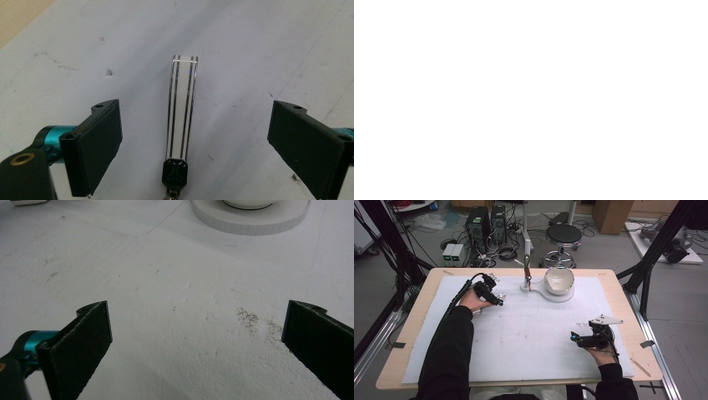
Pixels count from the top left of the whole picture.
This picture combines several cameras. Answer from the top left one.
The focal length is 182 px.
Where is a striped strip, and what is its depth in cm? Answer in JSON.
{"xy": [182, 108], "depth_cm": 11.9}
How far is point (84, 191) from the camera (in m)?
0.067
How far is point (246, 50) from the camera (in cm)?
14.5
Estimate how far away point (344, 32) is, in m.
0.145
